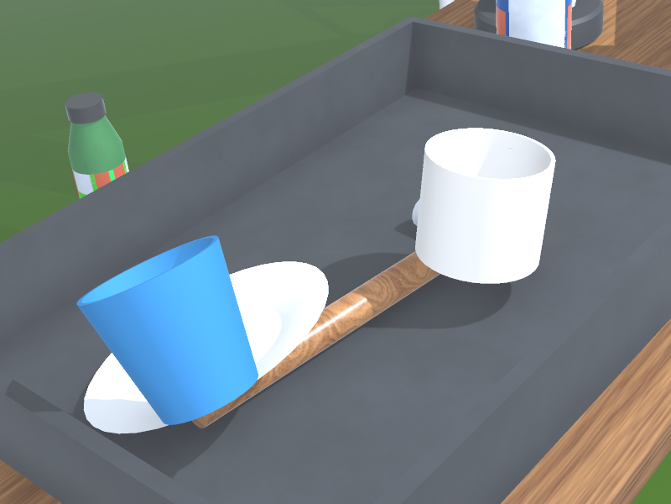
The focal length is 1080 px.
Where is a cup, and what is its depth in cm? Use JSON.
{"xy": [176, 330], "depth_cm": 60.3}
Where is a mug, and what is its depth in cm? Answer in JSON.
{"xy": [483, 209], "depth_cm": 72.8}
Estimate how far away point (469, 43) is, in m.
1.050
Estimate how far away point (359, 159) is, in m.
1.005
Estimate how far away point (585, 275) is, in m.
0.816
